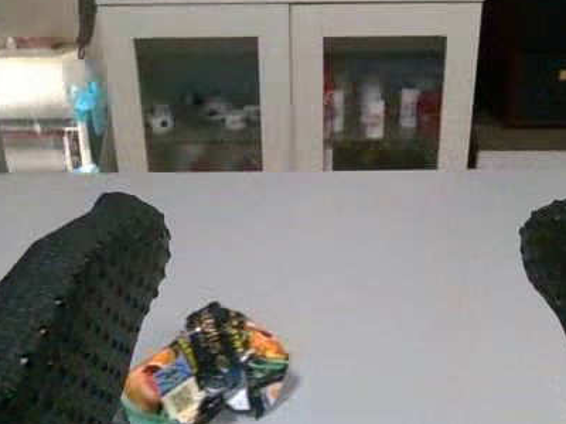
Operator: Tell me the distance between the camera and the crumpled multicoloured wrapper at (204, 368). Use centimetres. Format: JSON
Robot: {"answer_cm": 29.6}
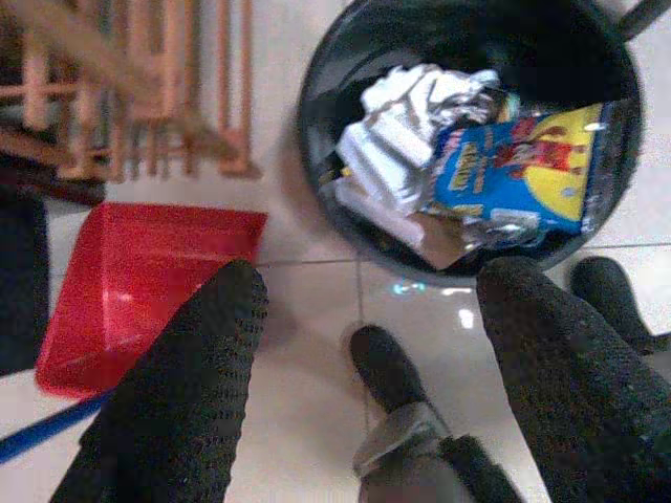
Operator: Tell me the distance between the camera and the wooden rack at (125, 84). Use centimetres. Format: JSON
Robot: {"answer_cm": 30.9}
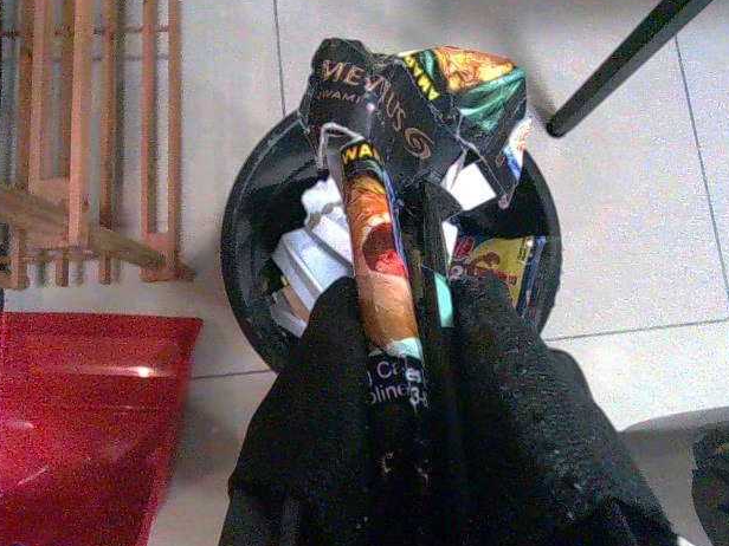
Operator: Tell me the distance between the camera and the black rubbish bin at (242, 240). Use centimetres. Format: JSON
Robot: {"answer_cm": 38.4}
